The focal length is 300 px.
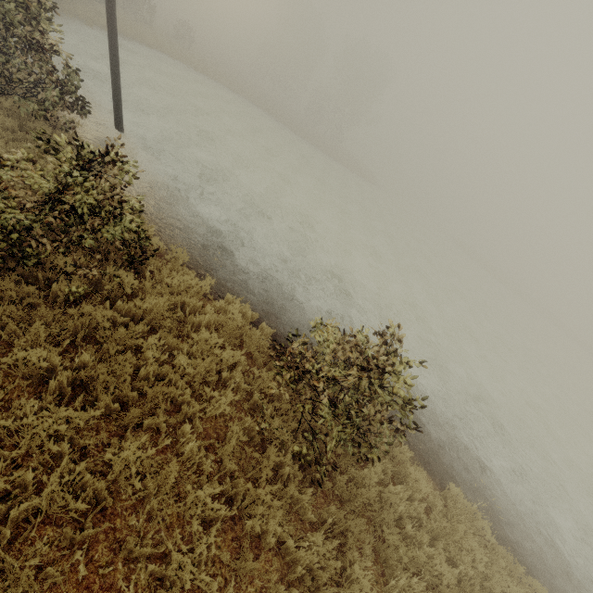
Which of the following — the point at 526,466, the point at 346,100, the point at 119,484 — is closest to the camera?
the point at 119,484

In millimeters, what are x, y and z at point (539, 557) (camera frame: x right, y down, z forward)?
(5646, 6055, 6883)

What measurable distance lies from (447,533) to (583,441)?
1688 cm

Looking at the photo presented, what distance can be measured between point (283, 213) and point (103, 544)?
13255 mm

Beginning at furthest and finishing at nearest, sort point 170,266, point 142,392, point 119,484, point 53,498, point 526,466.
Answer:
point 526,466
point 170,266
point 142,392
point 119,484
point 53,498

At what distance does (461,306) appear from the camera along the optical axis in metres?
22.9

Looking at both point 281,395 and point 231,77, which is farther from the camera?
point 231,77

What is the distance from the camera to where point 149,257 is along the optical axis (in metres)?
5.65

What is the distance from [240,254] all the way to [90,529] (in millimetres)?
7158

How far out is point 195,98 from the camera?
21.5 m

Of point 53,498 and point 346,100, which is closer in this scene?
point 53,498

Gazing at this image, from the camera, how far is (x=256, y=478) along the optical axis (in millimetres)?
4531

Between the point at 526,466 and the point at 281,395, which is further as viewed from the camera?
the point at 526,466

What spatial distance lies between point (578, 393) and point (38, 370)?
34.0m

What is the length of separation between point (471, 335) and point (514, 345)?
8.92 meters

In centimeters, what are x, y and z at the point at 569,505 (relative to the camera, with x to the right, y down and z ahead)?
(887, 679, 963)

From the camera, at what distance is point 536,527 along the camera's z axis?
7672mm

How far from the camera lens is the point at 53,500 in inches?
120

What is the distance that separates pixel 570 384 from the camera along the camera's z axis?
25.0 m

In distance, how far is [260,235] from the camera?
36.3ft

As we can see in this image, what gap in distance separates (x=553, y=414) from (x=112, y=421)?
2107 cm
